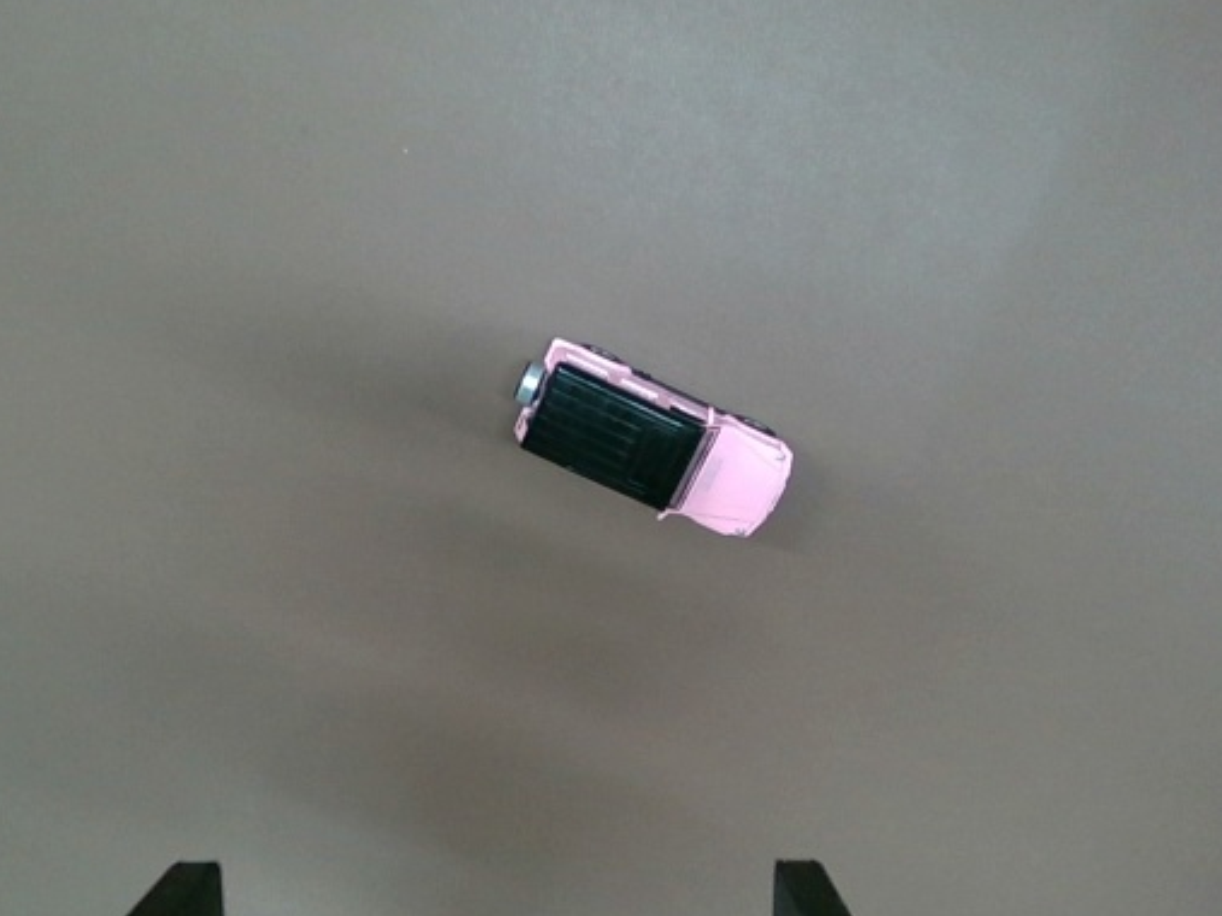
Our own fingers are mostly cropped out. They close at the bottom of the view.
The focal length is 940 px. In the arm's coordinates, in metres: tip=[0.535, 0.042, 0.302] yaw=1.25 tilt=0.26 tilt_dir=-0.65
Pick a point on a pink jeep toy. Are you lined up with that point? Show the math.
Pink jeep toy: pixel (596, 418)
Going straight down, the gripper lands at: (583, 475)
Offset right in the image: about 0.006 m
Offset up in the image: about 0.026 m
Image right, in the arm's axes = (cos(yaw), sin(yaw)) = (cos(1.25), sin(1.25)) = (0.315, 0.949)
Image up, in the arm's axes = (-sin(yaw), cos(yaw)) = (-0.949, 0.315)
Move = offset right * image right + offset up * image up = 0.006 * (0.315, 0.949) + 0.026 * (-0.949, 0.315) = (-0.023, 0.014) m
Target = tip + move = (0.535, 0.042) + (-0.023, 0.014) = (0.512, 0.056) m
Length of the move = sqrt((-0.023)^2 + 0.014^2) = 0.027 m
Lined up (within 0.02 m)? 0.027 >= 0.02, so no
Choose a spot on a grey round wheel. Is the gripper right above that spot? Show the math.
Grey round wheel: pixel (533, 372)
Going straight down, the gripper lands at: (583, 475)
Offset right in the image: about -0.022 m
Offset up in the image: about 0.042 m
Image right, in the arm's axes = (cos(yaw), sin(yaw)) = (cos(1.25), sin(1.25)) = (0.315, 0.949)
Image up, in the arm's axes = (-sin(yaw), cos(yaw)) = (-0.949, 0.315)
Move = offset right * image right + offset up * image up = -0.022 * (0.315, 0.949) + 0.042 * (-0.949, 0.315) = (-0.047, -0.008) m
Target = tip + move = (0.535, 0.042) + (-0.047, -0.008) = (0.488, 0.034) m
Length of the move = sqrt((-0.047)^2 + (-0.008)^2) = 0.048 m
Lined up (within 0.02 m)? 0.048 >= 0.02, so no
